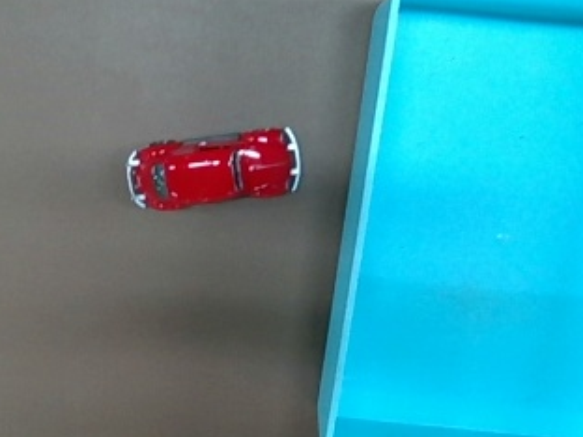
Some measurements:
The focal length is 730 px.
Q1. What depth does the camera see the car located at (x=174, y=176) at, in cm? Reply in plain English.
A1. From the viewpoint of this photo, the car located at (x=174, y=176) is 47.2 cm away.

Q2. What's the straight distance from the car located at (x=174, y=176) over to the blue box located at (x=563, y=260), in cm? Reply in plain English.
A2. The estimated distance from the blue box located at (x=563, y=260) to the car located at (x=174, y=176) is 28.4 cm.

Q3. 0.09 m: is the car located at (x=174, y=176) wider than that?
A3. Nope

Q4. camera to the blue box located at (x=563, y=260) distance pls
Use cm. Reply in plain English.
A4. The blue box located at (x=563, y=260) is at a depth of 51.3 cm.

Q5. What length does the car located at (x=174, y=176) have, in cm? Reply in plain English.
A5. The longest measurement of the car located at (x=174, y=176) is around 11.7 cm.

